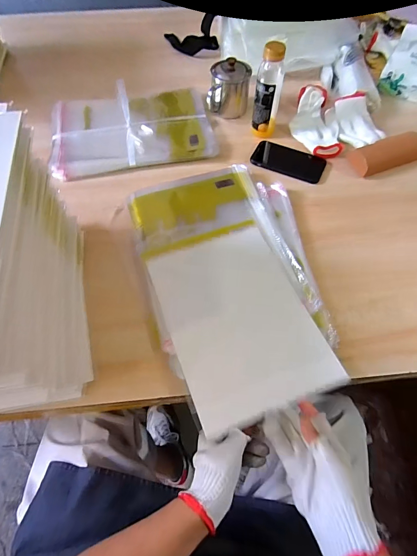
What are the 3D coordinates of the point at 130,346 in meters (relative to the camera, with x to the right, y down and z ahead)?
(-0.118, 0.104, 0.498)

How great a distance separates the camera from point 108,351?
1.608 feet

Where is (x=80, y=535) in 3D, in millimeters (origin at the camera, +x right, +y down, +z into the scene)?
(-170, 343, 438)

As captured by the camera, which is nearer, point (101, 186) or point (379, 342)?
point (379, 342)

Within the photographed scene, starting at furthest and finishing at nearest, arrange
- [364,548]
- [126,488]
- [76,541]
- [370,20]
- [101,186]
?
1. [370,20]
2. [101,186]
3. [126,488]
4. [76,541]
5. [364,548]

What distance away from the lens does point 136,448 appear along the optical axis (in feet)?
1.95

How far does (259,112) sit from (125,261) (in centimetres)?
41.7

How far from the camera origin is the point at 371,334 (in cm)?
51.3

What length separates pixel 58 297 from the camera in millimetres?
441

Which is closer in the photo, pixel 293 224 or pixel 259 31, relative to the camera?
pixel 293 224

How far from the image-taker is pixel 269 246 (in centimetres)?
56.9

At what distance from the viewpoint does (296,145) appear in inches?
28.02

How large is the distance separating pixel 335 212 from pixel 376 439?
2.845ft

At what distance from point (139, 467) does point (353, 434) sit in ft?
1.19

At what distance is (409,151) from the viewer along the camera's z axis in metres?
0.67

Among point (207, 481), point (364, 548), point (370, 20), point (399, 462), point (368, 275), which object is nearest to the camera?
point (364, 548)

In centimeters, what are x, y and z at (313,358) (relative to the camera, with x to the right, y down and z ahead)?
(15.1, 11.5, 47.0)

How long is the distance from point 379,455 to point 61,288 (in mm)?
1143

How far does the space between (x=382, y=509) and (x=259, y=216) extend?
1.04 meters

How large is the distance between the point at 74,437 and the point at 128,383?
15.8 centimetres

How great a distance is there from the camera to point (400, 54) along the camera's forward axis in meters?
0.74

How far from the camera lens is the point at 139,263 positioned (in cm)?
55.9

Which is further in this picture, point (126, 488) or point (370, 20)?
point (370, 20)
